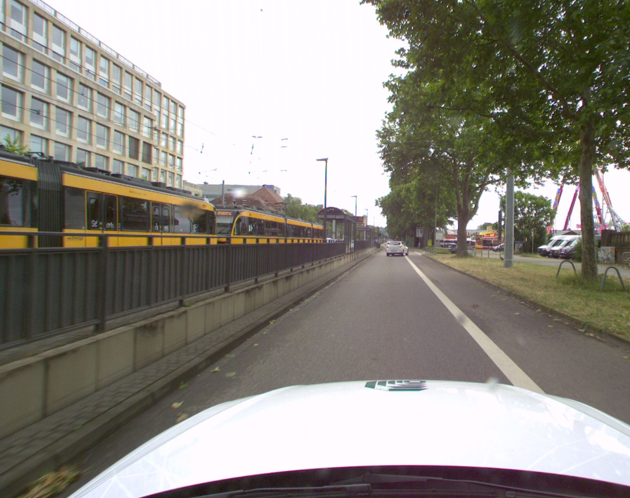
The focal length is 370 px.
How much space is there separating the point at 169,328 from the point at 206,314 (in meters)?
0.95

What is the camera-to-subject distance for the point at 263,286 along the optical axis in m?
8.37

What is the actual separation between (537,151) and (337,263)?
10.6m

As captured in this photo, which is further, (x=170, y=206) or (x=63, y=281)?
(x=170, y=206)

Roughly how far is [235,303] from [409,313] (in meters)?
3.36

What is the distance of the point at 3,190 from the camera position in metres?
14.9

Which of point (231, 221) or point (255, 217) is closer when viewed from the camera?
point (231, 221)

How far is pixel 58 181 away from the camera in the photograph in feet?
46.0

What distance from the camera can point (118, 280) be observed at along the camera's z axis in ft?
14.2

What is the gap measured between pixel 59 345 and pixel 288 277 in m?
6.67

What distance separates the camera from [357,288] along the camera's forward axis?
12178mm

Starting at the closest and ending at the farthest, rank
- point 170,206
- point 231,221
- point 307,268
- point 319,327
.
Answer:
1. point 319,327
2. point 307,268
3. point 170,206
4. point 231,221

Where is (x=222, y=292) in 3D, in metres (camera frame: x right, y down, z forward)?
(-1.47, 0.72, 6.78)

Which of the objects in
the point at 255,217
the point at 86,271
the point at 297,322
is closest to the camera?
the point at 86,271

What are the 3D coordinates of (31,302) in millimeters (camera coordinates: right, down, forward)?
(-2132, 403, 3438)

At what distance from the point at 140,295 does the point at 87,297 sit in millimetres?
750

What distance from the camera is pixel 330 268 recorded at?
17205 millimetres

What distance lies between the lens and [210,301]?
6061 mm

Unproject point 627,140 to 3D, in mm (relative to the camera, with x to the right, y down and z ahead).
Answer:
(12762, -4357, 12931)

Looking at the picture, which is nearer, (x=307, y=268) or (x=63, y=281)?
(x=63, y=281)

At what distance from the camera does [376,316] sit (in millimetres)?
7373

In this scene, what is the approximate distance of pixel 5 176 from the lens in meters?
12.2

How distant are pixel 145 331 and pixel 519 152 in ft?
52.2
